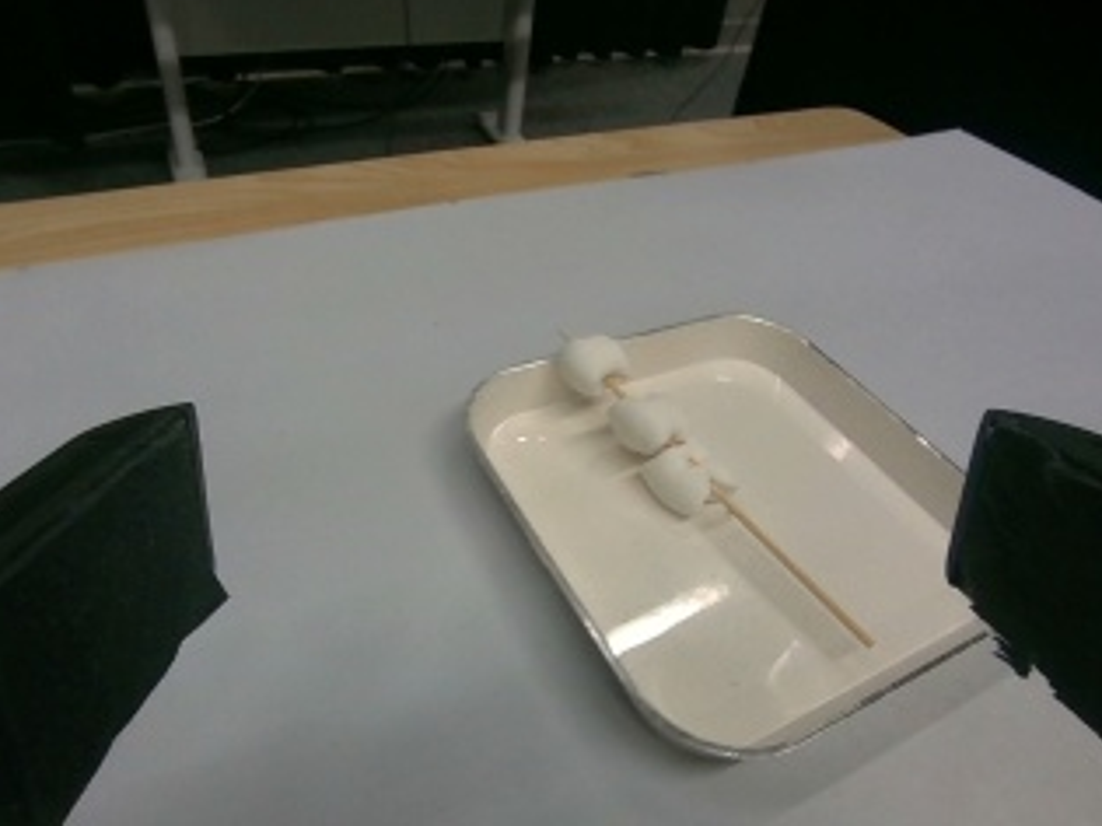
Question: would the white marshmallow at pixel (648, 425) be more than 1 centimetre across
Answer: Yes.

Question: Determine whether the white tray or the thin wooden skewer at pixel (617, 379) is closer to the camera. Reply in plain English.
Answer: That's the white tray.

